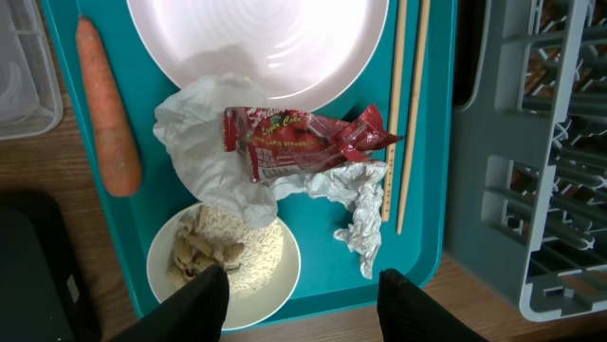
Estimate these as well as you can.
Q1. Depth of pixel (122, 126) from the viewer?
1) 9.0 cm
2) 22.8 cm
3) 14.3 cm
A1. 2

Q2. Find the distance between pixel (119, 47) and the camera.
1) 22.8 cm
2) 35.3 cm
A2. 1

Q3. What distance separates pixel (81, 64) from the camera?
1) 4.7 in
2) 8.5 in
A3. 2

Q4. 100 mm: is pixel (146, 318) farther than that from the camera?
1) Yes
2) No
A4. 2

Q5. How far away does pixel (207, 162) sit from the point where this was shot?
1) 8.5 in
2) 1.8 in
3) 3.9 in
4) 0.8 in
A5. 1

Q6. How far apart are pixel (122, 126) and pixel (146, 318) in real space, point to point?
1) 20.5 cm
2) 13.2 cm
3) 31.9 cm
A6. 1

